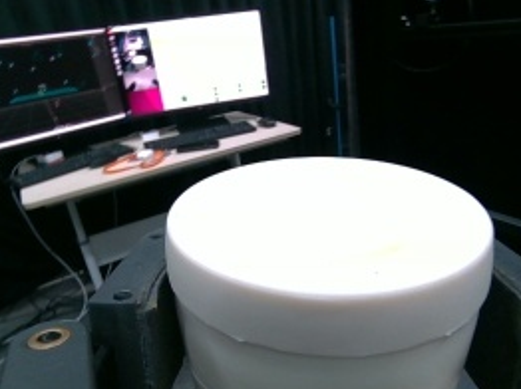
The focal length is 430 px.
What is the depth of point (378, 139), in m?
1.355
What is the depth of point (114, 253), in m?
1.770
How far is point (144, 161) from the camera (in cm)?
141.1
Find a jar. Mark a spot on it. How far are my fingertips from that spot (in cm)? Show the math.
Where the fingertips would meet: at (315, 263), depth ≈ 11.4 cm
Jar: at (331, 294), depth ≈ 5.7 cm
Ahead = object depth − fingertip depth = 5.7 − 11.4 = -5.7 cm
Right of the fingertips ≈ -0.3 cm
Down from the fingertips ≈ 0.0 cm
Total distance = √(ahead² + right² + down²) = √((-5.7)² + (-0.3)² + 0.0²) = 5.7 cm
